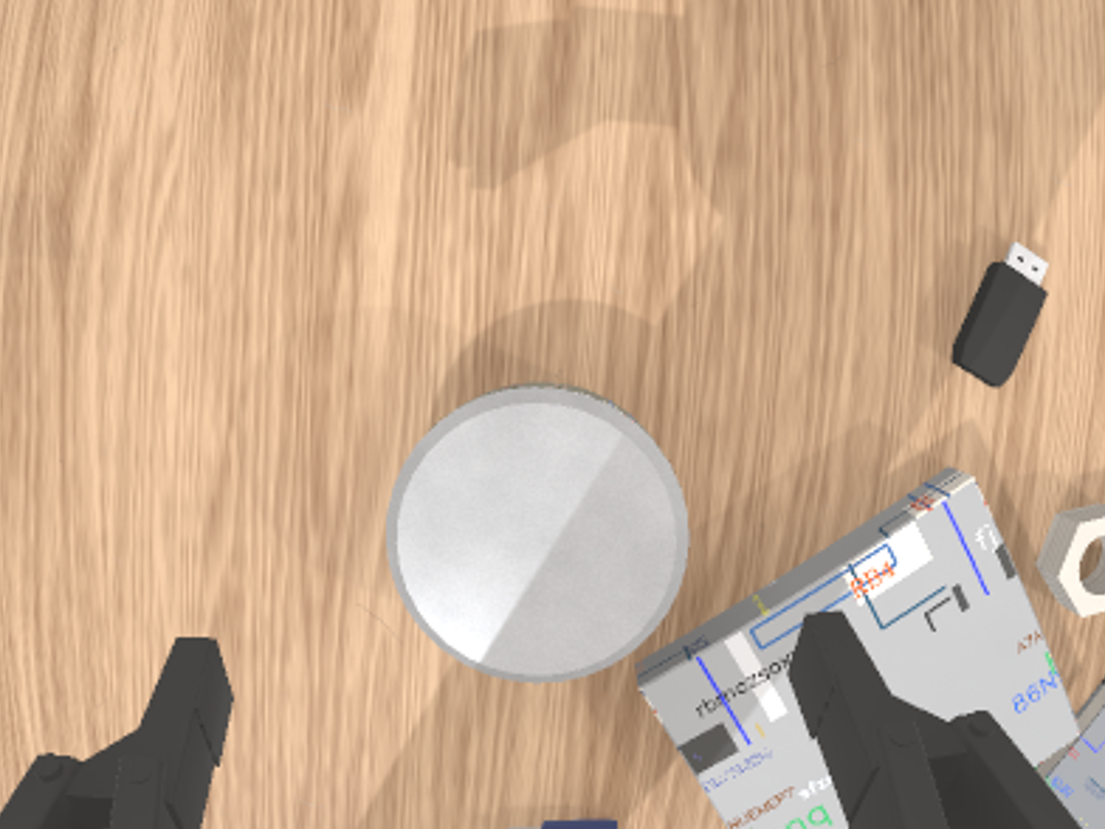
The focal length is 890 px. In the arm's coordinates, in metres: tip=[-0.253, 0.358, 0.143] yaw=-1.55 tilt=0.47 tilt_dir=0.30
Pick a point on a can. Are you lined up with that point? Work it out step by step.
Can: at (536, 534)
Spot straight below the gripper: (540, 541)
Error right in the image ≈ -0.001 m
Error up in the image ≈ 0.002 m
Image right, in the arm's axes = (cos(yaw), sin(yaw)) = (cos(-1.55), sin(-1.55)) = (0.021, -1.000)
Image up, in the arm's axes = (-sin(yaw), cos(yaw)) = (1.000, 0.021)
Move = error right * image right + error up * image up = -0.001 * (0.021, -1.000) + 0.002 * (1.000, 0.021) = (0.002, 0.001) m
Goal = tip + move = (-0.253, 0.358) + (0.002, 0.001) = (-0.251, 0.359) m
Distance to move = sqrt(0.002^2 + 0.001^2) = 0.002 m
Lined up (within 0.02 m)? 0.002 < 0.02, so yes
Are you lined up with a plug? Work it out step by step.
Plug: at (1002, 317)
Spot straight below the gripper: (540, 541)
Error right in the image ≈ 0.145 m
Error up in the image ≈ 0.061 m
Image right, in the arm's axes = (cos(yaw), sin(yaw)) = (cos(-1.55), sin(-1.55)) = (0.021, -1.000)
Image up, in the arm's axes = (-sin(yaw), cos(yaw)) = (1.000, 0.021)
Move = error right * image right + error up * image up = 0.145 * (0.021, -1.000) + 0.061 * (1.000, 0.021) = (0.064, -0.144) m
Goal = tip + move = (-0.253, 0.358) + (0.064, -0.144) = (-0.189, 0.214) m
Distance to move = sqrt(0.064^2 + (-0.144)^2) = 0.158 m
Lined up (within 0.02 m)? 0.158 >= 0.02, so no
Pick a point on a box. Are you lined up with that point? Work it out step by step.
Box: at (917, 630)
Spot straight below the gripper: (540, 541)
Error right in the image ≈ 0.115 m
Error up in the image ≈ -0.033 m
Image right, in the arm's axes = (cos(yaw), sin(yaw)) = (cos(-1.55), sin(-1.55)) = (0.021, -1.000)
Image up, in the arm's axes = (-sin(yaw), cos(yaw)) = (1.000, 0.021)
Move = error right * image right + error up * image up = 0.115 * (0.021, -1.000) + (-0.033) * (1.000, 0.021) = (-0.031, -0.116) m
Goal = tip + move = (-0.253, 0.358) + (-0.031, -0.116) = (-0.284, 0.242) m
Distance to move = sqrt((-0.031)^2 + (-0.116)^2) = 0.120 m
Lined up (within 0.02 m)? 0.120 >= 0.02, so no
